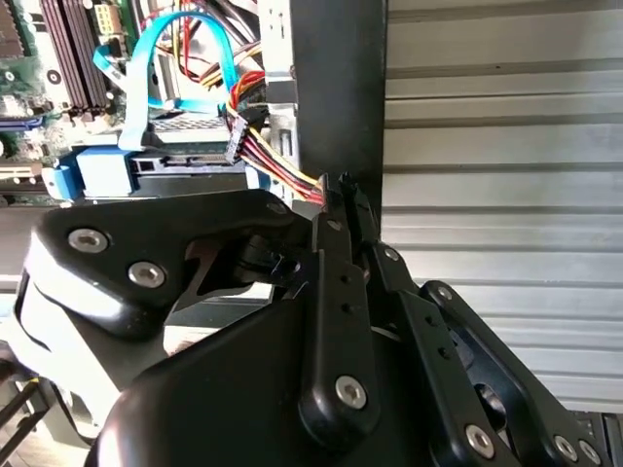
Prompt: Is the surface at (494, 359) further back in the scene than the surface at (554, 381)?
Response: no

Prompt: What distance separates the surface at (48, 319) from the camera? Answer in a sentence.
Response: Its depth is about 0.071 m.

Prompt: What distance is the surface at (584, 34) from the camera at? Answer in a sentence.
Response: It's roughly 0.275 m from the lens.

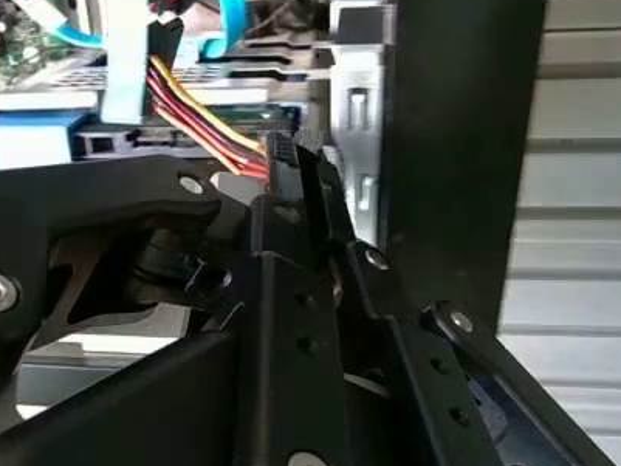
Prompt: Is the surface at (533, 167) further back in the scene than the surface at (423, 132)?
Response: yes

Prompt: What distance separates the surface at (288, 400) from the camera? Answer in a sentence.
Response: Its depth is about 0.075 m.

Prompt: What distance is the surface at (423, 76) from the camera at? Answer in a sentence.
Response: It's roughly 0.151 m from the lens.

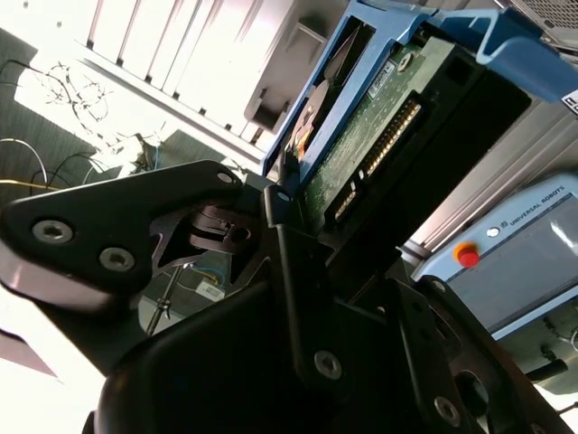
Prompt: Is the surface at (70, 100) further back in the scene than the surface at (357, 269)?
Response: yes

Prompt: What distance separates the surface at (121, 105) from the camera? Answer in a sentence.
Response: Its depth is about 1.342 m.

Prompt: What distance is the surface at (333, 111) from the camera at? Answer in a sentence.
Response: It's roughly 0.147 m from the lens.

